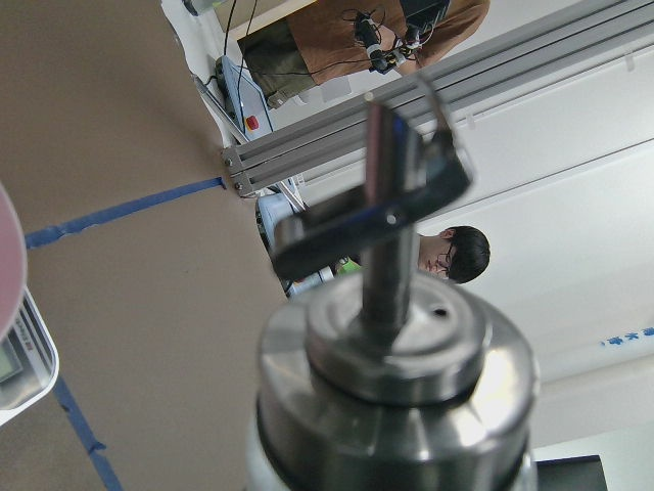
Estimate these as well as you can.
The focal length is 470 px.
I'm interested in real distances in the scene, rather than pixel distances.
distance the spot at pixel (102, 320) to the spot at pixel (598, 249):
258.9 centimeters
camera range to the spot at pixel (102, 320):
32.9 centimeters
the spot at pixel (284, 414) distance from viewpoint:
14.5 centimeters
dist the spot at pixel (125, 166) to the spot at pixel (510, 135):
226.5 centimeters
